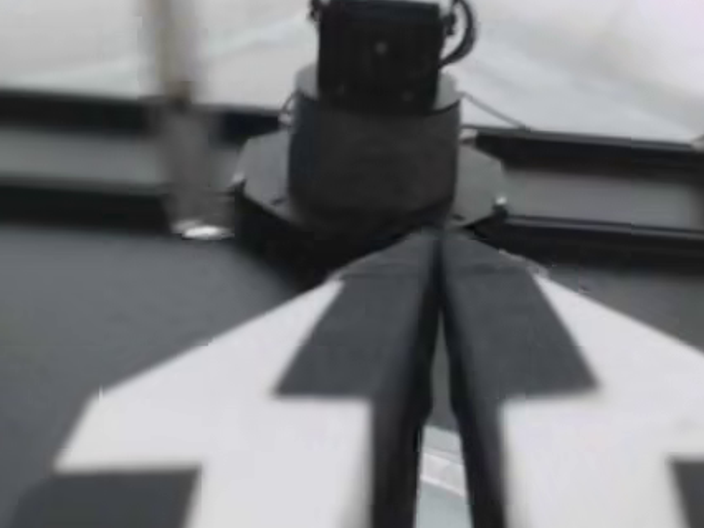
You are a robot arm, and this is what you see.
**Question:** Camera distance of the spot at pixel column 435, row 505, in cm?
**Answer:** 51.0 centimeters

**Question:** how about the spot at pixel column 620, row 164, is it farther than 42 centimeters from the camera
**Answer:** Yes

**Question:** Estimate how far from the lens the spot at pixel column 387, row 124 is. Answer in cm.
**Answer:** 67.8 centimeters

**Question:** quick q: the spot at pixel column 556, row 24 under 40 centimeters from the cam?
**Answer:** No

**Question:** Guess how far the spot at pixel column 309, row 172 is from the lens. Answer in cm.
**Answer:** 71.7 centimeters

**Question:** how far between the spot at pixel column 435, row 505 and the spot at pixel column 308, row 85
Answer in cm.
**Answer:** 31.3 centimeters

